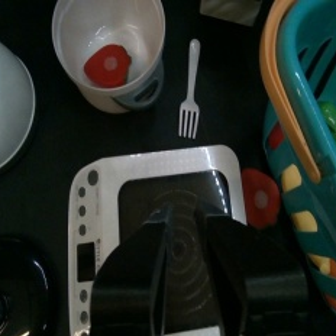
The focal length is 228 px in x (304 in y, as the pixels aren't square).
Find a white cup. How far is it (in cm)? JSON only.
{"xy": [77, 29], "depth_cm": 26.5}
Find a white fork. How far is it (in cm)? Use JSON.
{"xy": [191, 87], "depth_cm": 28.8}
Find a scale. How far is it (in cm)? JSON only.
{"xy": [132, 181], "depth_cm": 23.9}
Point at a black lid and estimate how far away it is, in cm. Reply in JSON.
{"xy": [8, 297], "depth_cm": 21.0}
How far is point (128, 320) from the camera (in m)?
0.071
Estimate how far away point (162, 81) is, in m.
0.276
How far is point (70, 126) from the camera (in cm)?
27.1
